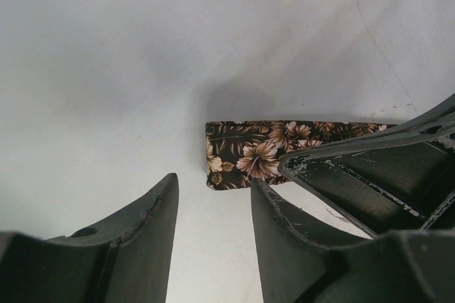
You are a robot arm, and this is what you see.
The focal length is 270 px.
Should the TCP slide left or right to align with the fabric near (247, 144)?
Going by the photo, right.

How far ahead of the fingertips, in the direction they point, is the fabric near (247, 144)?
Close to 3.2 centimetres.

